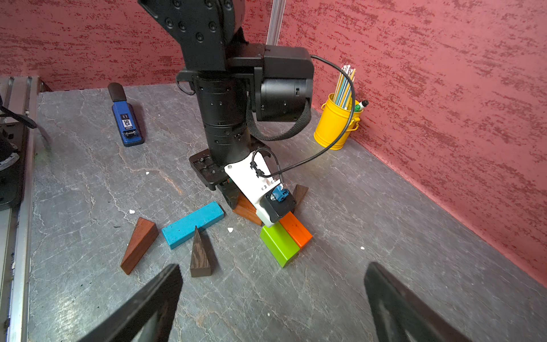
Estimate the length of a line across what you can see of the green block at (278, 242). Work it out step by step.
Real size ≈ 3.7 cm
Endpoints: (269, 249), (289, 235)
Apparent size = sqrt((289 - 269)^2 + (249 - 235)^2) = 24 px
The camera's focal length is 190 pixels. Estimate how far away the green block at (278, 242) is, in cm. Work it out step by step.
Distance from the camera = focal length * real size / apparent size = 190 * 3.7 / 24 = 29.3 cm
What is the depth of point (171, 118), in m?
0.490
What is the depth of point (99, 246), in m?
0.266
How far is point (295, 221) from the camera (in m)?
0.324
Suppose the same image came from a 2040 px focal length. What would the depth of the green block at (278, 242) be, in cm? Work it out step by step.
Distance from the camera = focal length * real size / apparent size = 2040 * 3.7 / 24 = 314.5 cm
